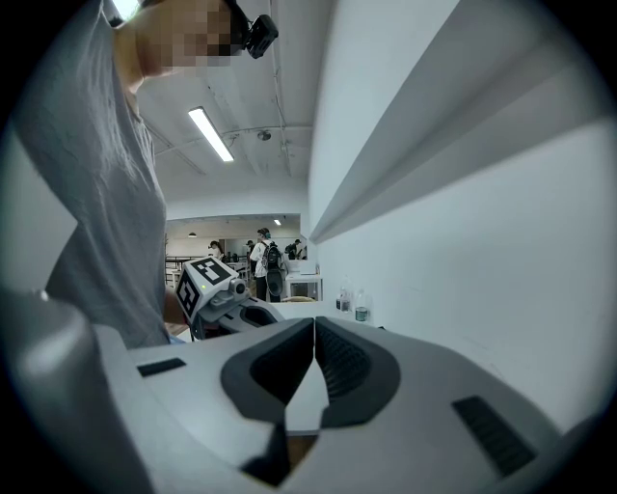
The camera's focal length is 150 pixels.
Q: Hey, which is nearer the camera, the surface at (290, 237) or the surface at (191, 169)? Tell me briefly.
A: Going with the surface at (191, 169).
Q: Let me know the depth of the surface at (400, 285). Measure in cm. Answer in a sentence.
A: It's roughly 43.4 cm from the lens.
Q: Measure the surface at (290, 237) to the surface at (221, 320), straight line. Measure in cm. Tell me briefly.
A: About 454.9 cm apart.
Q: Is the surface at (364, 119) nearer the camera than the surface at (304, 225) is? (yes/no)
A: yes
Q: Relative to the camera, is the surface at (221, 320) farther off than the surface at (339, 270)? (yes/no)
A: no
